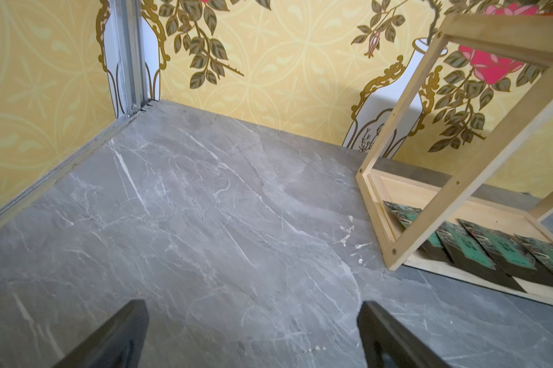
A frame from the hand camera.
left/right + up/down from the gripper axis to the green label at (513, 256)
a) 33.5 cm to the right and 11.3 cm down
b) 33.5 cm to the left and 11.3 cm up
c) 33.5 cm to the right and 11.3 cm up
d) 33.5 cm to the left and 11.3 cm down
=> a
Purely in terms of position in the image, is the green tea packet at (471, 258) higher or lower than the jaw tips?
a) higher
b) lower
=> a
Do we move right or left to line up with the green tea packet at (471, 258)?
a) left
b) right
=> b
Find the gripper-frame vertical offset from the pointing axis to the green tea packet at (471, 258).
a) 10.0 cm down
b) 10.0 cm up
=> a
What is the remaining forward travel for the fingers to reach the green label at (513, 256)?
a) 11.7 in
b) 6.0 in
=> b
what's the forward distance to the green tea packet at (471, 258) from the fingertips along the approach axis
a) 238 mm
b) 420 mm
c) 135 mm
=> c
